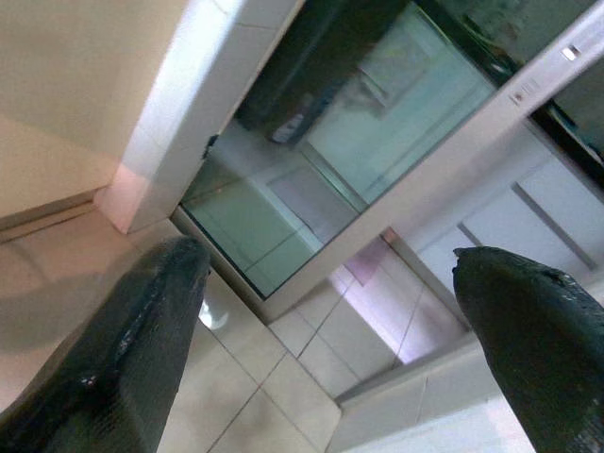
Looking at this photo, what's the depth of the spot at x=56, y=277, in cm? It's 83.4 centimetres away.
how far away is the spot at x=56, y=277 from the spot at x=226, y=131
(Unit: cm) The distance is about 58.5 centimetres.
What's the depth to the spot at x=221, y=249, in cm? Maybe 112.6 centimetres.
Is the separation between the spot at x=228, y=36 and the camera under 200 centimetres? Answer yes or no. yes
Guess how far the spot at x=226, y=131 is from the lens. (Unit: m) It's roughly 1.134 metres from the lens.
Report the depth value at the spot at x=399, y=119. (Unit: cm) About 94.4 centimetres from the camera.
